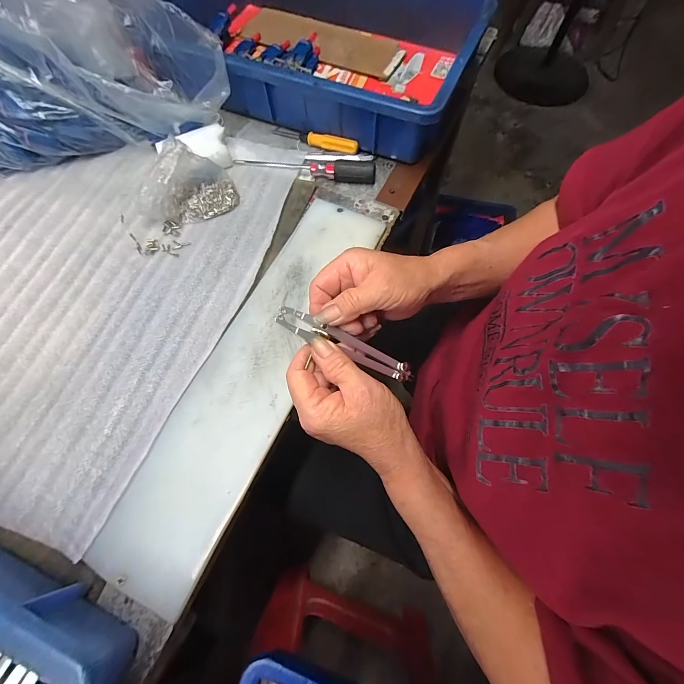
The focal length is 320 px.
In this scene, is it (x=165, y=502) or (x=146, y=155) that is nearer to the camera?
(x=165, y=502)

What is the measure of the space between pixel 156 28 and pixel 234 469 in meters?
0.511

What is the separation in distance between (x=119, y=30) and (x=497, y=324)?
52.9 centimetres

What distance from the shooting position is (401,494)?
0.218 metres

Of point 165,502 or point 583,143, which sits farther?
point 583,143

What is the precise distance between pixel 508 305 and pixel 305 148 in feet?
1.144

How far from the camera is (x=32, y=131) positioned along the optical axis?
1.227 feet

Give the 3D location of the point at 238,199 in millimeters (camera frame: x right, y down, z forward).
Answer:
(-125, -173, 384)

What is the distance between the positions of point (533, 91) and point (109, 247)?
246.3 cm

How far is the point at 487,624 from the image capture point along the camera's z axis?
0.651 feet

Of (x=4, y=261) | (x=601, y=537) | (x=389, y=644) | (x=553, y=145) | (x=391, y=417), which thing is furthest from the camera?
(x=553, y=145)

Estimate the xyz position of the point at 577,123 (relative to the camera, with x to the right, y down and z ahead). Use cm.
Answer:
(111.8, -103.9, 151.0)

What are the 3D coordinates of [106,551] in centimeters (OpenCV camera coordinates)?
(-17.6, 15.6, 23.7)

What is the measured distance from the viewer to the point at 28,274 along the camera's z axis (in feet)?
1.132

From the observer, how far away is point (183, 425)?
0.903ft

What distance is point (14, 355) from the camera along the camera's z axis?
0.309 meters

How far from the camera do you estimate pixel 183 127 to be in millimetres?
415

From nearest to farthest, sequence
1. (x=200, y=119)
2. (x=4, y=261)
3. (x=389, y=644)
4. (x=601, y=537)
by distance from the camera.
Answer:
(x=601, y=537)
(x=4, y=261)
(x=200, y=119)
(x=389, y=644)

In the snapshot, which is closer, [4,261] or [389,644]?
[4,261]

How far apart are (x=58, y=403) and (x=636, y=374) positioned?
425 millimetres

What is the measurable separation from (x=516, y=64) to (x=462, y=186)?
3.223ft

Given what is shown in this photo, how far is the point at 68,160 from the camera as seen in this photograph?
1.336 feet

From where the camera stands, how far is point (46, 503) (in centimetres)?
25.7
